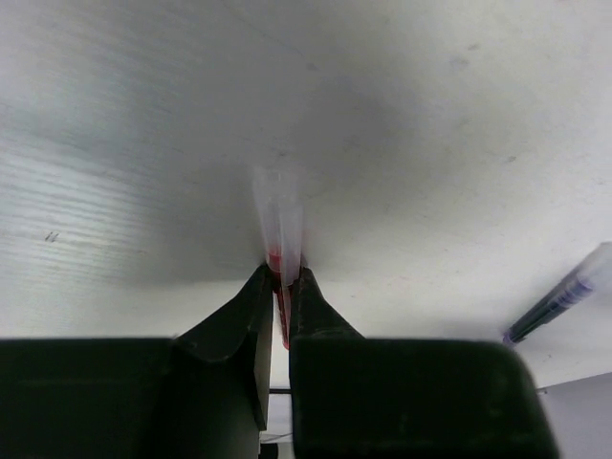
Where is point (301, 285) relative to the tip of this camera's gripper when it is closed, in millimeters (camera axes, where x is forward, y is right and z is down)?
(-31, 6, 0)

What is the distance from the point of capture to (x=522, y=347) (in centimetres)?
30.1

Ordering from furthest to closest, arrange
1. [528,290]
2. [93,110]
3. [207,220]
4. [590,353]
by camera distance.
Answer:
[590,353] → [528,290] → [207,220] → [93,110]

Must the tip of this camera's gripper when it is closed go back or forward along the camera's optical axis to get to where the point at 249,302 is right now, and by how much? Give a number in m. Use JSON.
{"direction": "back", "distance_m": 0.046}

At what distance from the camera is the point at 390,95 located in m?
0.082

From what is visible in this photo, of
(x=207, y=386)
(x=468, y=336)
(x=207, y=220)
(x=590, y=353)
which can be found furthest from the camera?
(x=590, y=353)

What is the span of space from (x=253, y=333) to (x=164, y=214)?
0.159 feet

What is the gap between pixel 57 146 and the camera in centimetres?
8.5

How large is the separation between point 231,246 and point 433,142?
0.072 m

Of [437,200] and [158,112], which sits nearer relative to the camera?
[158,112]

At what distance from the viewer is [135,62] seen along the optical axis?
0.229ft

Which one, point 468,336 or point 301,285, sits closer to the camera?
point 301,285

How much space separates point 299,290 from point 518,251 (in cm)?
10.1

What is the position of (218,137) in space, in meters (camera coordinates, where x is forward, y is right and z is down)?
(0.087, -0.019, -0.022)

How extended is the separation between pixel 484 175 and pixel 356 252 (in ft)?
0.171

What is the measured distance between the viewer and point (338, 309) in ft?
0.626

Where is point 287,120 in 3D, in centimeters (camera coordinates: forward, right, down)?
(8.5, -0.3, -2.6)

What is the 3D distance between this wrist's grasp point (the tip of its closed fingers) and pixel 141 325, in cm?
8.5

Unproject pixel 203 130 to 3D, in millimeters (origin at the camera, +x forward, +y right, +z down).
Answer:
(85, -22, -23)

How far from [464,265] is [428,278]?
1.6cm

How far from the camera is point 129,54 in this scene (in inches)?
2.70

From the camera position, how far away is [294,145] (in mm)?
92

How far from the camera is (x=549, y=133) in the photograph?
0.319 feet

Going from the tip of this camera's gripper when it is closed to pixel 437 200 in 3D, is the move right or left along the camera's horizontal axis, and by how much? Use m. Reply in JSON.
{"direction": "right", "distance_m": 0.049}

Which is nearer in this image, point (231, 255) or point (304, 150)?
point (304, 150)

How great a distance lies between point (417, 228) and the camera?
0.131 metres
